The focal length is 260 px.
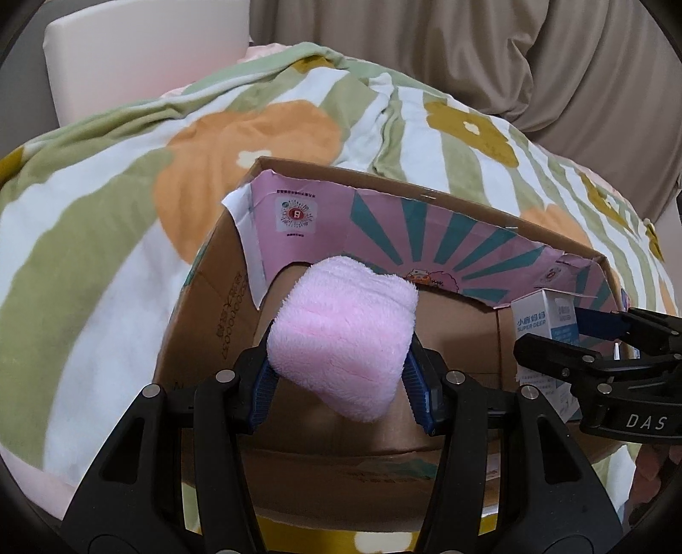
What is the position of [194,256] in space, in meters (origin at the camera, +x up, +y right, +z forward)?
(0.003, -0.130, 0.206)

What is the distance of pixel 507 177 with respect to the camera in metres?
0.39

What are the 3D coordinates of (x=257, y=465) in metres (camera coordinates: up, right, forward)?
(-0.108, -0.044, 0.101)

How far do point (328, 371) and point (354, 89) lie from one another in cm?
44.7

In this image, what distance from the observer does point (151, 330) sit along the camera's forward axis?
147mm

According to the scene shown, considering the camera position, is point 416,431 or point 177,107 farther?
point 177,107

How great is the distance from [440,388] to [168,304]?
0.645ft

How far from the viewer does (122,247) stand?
14.5cm

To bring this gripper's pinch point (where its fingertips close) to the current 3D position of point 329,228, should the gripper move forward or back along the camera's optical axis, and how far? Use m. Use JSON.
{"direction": "forward", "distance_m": 0.052}

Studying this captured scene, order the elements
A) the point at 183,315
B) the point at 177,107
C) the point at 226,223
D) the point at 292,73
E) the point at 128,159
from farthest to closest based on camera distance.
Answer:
the point at 292,73
the point at 177,107
the point at 128,159
the point at 226,223
the point at 183,315

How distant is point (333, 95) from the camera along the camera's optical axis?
1.170 ft

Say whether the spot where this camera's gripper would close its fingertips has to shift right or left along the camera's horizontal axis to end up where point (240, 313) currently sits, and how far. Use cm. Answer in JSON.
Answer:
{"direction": "left", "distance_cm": 6.1}

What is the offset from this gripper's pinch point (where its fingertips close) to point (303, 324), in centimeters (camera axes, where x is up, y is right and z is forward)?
(1.3, -1.2, -4.6)

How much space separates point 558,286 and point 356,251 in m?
0.20

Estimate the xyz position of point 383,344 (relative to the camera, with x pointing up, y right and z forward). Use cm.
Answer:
(-2.9, 1.5, 8.6)

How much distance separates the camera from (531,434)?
0.04 meters

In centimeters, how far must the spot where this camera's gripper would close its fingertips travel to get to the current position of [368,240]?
7.7

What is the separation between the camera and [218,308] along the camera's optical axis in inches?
4.90

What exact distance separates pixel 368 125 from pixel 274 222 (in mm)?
289

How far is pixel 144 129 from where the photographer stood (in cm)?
23.2

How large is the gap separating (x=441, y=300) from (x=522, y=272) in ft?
0.26

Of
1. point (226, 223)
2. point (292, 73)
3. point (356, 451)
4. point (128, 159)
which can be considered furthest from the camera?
point (292, 73)

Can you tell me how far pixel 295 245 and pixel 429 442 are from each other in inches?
7.23

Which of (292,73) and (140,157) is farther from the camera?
(292,73)

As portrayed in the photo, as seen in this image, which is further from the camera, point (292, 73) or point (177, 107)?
point (292, 73)

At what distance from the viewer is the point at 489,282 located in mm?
194

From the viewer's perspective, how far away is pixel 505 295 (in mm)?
198
